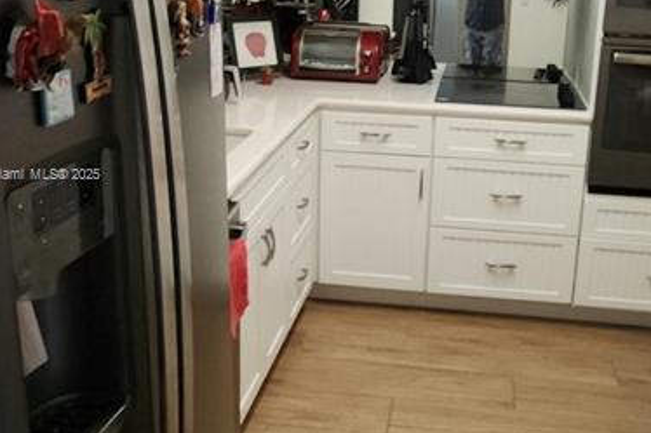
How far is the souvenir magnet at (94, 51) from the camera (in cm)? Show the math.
Endpoints: (94, 10), (97, 101)
Real size: about 10.5 cm
Apparent size = sqrt((97 - 94)^2 + (101 - 10)^2) = 91 px
Focal length: about 830 px
Depth = focal length * real size / apparent size = 830 * 10.5 / 91 = 95.8 cm
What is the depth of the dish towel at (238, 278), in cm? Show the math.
Endpoints: (238, 234), (237, 334)
Real size: about 23.2 cm
Apparent size = sqrt((238 - 237)^2 + (334 - 234)^2) = 100 px
Depth = focal length * real size / apparent size = 830 * 23.2 / 100 = 192.6 cm
